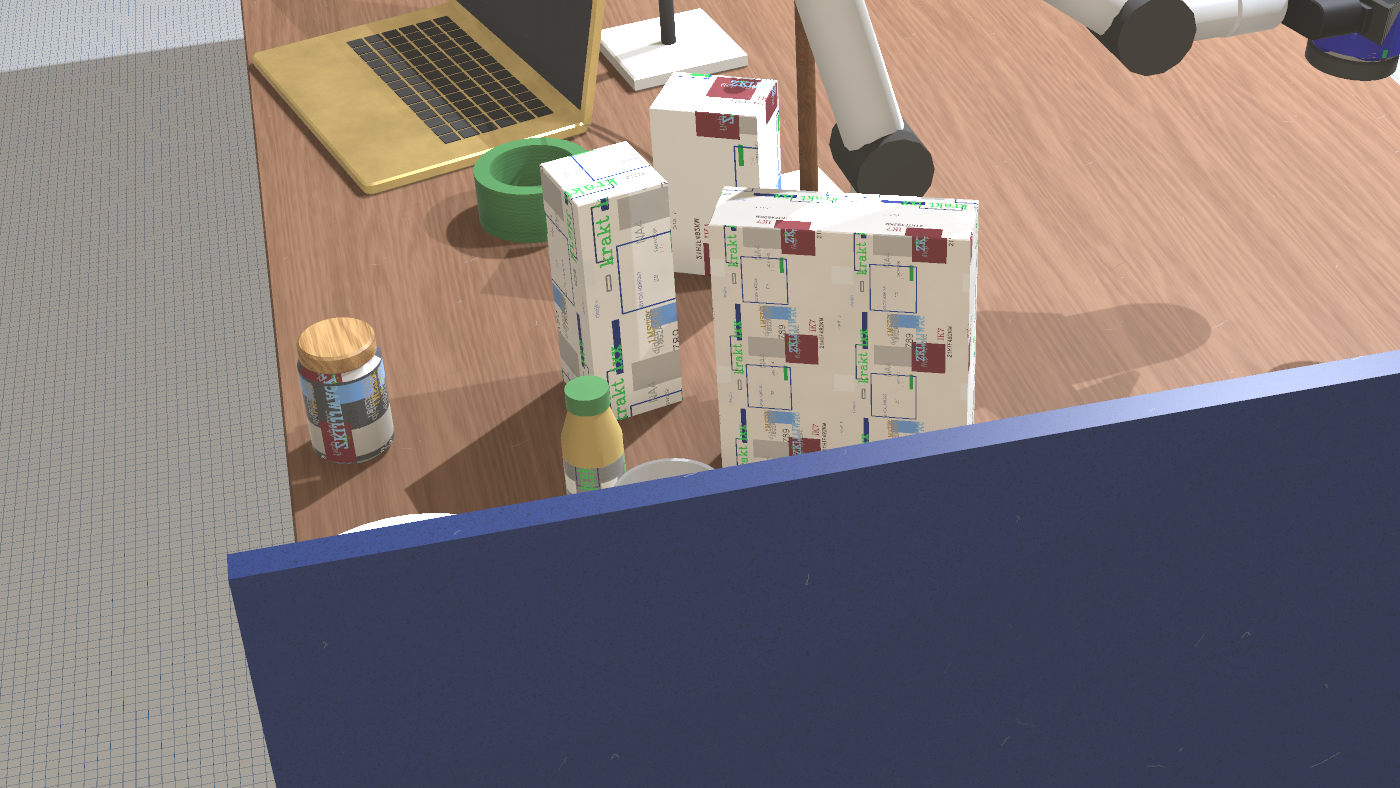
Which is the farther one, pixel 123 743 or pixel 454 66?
pixel 123 743

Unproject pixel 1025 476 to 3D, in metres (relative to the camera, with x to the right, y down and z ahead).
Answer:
(0.168, 0.043, 1.105)

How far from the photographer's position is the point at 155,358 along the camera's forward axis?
3001mm

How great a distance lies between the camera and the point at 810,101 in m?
1.81

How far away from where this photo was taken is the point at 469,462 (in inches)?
62.69

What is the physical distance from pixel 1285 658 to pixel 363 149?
1.07 metres

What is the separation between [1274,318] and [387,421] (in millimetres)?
699

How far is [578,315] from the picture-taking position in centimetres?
158.7

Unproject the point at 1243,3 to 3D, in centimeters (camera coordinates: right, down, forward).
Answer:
(37.9, -27.2, 149.4)

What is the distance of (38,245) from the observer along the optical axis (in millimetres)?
3283

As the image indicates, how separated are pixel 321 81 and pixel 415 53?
102mm

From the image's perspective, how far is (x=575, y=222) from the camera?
152.7 centimetres

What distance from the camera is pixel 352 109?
2058 millimetres

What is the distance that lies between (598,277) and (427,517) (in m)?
0.21

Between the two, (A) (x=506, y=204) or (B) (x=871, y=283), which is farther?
(A) (x=506, y=204)

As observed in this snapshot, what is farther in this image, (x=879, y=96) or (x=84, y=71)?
(x=84, y=71)

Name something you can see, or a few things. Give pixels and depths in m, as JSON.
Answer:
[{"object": "laptop", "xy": [442, 84], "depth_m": 2.090}]

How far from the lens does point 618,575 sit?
3.552 ft
